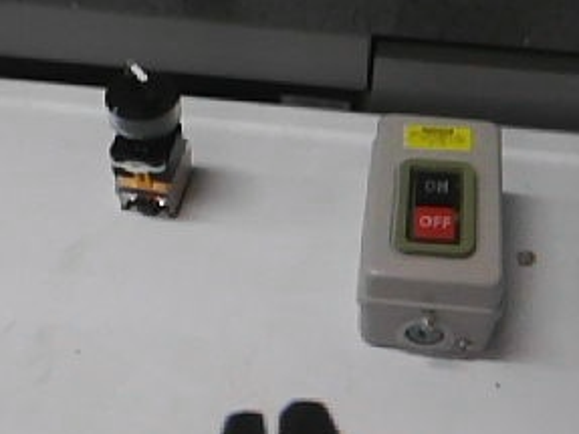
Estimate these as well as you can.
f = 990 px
When the spot at pixel (103, 330) and the spot at pixel (565, 118) are compared by camera distance, the farther is the spot at pixel (565, 118).
When the spot at pixel (573, 277) and the spot at pixel (301, 69) are compared by camera distance, the farther is the spot at pixel (301, 69).
From the viewpoint of this photo, the spot at pixel (467, 51) is 21 in away.
The spot at pixel (67, 144) is at a depth of 21 in.
The z-distance from the camera to the spot at pixel (541, 51) is 20 in.
